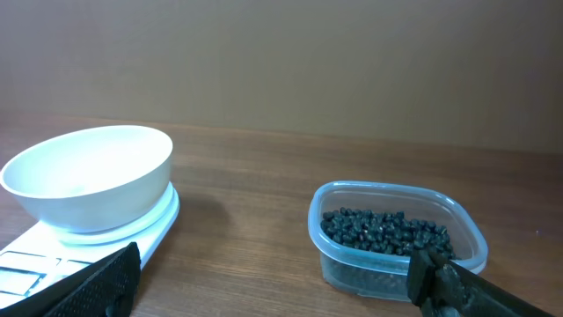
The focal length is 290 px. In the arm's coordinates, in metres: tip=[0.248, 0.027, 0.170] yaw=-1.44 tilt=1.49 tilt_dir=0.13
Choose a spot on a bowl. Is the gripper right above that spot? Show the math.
Bowl: pixel (86, 180)
Spot straight below the gripper: below the image
Gap right in the image ≈ -0.253 m
Gap up in the image ≈ 0.246 m
Image right, in the arm's axes = (cos(yaw), sin(yaw)) = (cos(-1.44), sin(-1.44)) = (0.130, -0.991)
Image up, in the arm's axes = (-sin(yaw), cos(yaw)) = (0.991, 0.130)
Move = gap right × image right + gap up × image up = -0.253 × (0.130, -0.991) + 0.246 × (0.991, 0.130) = (0.211, 0.283) m
Target = tip + move = (0.248, 0.027) + (0.211, 0.283) = (0.459, 0.310) m
Distance to move = √(0.211² + 0.283²) = 0.353 m
Lined up (within 0.02 m)? 0.353 ≥ 0.02, so no
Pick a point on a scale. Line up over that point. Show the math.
Scale: pixel (49, 254)
Spot straight below the gripper: below the image
Gap right in the image ≈ -0.236 m
Gap up in the image ≈ 0.141 m
Image right, in the arm's axes = (cos(yaw), sin(yaw)) = (cos(-1.44), sin(-1.44)) = (0.130, -0.991)
Image up, in the arm's axes = (-sin(yaw), cos(yaw)) = (0.991, 0.130)
Move = gap right × image right + gap up × image up = -0.236 × (0.130, -0.991) + 0.141 × (0.991, 0.130) = (0.109, 0.252) m
Target = tip + move = (0.248, 0.027) + (0.109, 0.252) = (0.357, 0.279) m
Distance to move = √(0.109² + 0.252²) = 0.275 m
Already lined up (within 0.02 m)? 0.275 ≥ 0.02, so no
